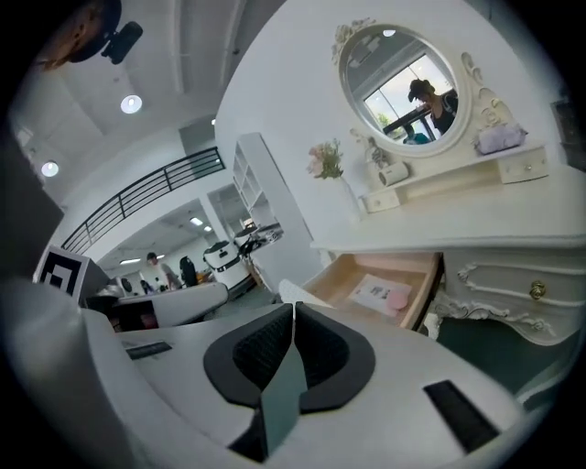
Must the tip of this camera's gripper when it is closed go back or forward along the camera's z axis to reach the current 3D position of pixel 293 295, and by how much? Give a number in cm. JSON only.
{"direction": "forward", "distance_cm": 24.5}

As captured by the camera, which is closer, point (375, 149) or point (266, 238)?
point (375, 149)

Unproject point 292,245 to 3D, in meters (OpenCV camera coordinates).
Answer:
(-0.012, 0.114, 1.329)

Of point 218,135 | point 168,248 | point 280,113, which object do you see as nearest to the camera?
point 280,113

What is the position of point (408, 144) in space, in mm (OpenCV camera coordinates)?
(454, -352, 394)

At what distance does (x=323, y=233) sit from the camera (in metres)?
1.22

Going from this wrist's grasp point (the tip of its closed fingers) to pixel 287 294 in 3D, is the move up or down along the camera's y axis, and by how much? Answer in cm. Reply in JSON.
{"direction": "down", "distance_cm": 12.1}

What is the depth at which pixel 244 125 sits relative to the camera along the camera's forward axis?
1.42 metres

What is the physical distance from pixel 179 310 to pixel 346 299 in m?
0.39

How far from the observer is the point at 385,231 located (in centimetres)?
35.5

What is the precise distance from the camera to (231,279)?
7.319 ft

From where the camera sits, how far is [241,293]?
7.249ft

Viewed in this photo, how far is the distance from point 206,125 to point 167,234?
3.41m

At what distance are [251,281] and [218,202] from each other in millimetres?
2271

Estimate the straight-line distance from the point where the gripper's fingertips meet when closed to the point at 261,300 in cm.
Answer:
201.0

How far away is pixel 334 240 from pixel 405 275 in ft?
0.85

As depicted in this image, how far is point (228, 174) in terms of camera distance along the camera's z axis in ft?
10.41

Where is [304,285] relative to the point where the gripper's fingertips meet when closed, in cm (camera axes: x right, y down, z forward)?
(4.0, 10.8, 30.4)

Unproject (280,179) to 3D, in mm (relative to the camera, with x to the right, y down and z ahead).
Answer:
(-130, -537, 1309)

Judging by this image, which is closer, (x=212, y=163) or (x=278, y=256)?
(x=278, y=256)

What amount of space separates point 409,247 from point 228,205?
379.6 centimetres

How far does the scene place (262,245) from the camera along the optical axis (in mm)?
1361

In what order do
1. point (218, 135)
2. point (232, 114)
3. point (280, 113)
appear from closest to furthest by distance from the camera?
1. point (280, 113)
2. point (232, 114)
3. point (218, 135)

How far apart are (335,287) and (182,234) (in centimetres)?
433.7

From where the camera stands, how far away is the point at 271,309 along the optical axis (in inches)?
3.78

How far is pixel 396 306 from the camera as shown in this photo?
0.24m
